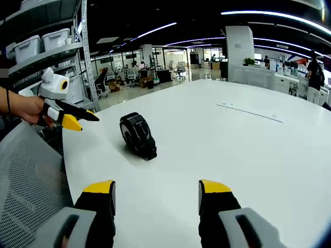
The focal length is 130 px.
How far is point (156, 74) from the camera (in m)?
5.012
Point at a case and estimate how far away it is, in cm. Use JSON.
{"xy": [137, 134], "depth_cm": 26.1}
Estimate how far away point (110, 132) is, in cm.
40.6
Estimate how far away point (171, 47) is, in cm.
509.0
